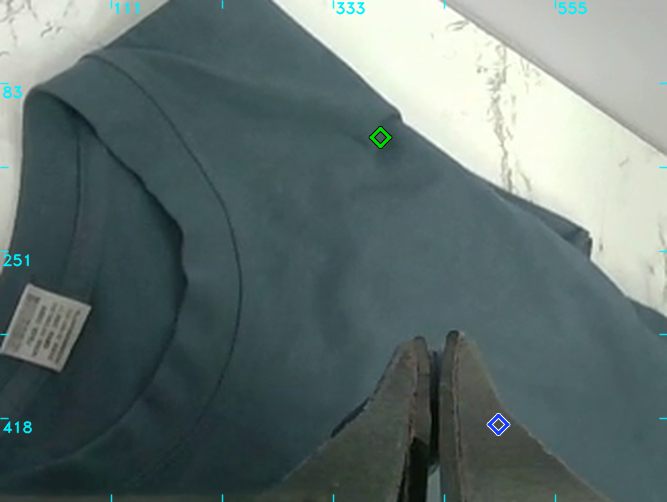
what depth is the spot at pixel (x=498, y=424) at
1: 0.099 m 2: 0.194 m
1

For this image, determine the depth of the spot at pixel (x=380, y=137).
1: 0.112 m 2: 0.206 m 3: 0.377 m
3

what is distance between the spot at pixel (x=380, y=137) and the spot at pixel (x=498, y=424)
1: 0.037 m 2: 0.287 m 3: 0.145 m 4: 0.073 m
2

